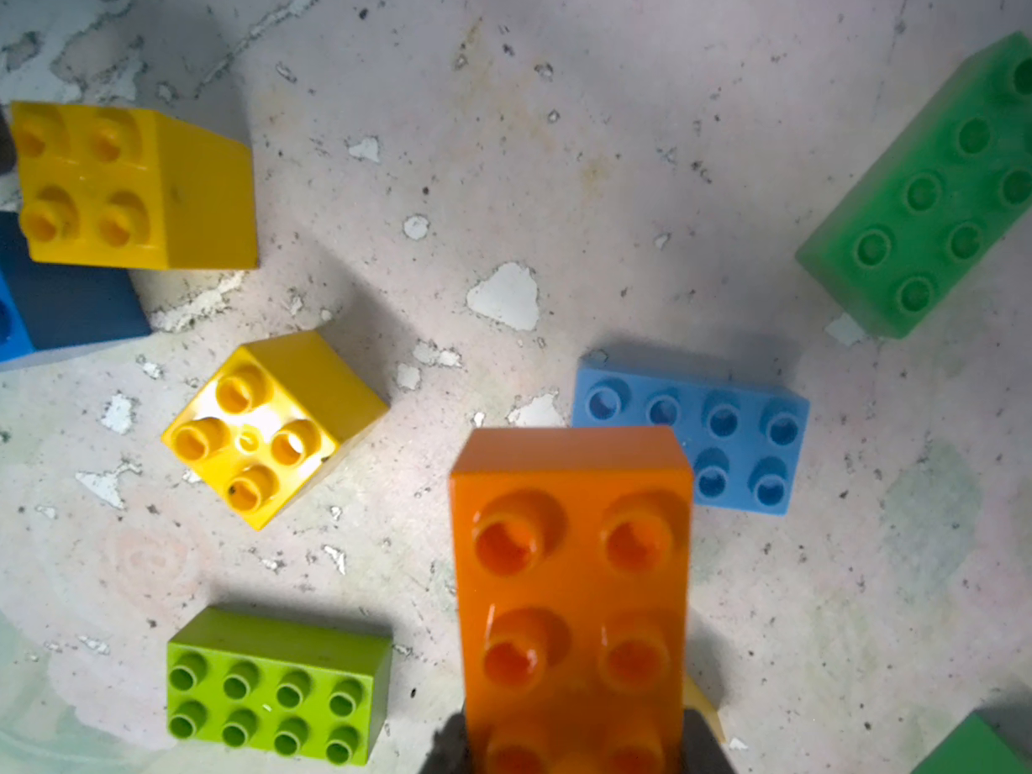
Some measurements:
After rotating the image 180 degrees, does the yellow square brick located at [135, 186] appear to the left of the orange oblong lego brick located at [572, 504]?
No
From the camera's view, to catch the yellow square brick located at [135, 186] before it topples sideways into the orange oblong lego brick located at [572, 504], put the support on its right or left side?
Right
